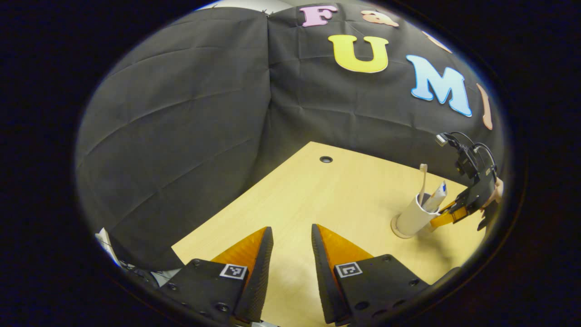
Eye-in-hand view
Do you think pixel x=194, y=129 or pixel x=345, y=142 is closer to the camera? Should be pixel x=194, y=129.
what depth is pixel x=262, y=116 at 0.966 m, roughly.
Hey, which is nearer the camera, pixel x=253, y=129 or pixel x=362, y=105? Pixel x=362, y=105 is nearer the lens.
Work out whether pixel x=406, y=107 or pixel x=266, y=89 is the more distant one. That would be pixel x=266, y=89.
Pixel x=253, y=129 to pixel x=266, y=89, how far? Best guess: 0.346 m.
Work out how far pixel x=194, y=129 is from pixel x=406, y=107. My estimate is 1.089 m.
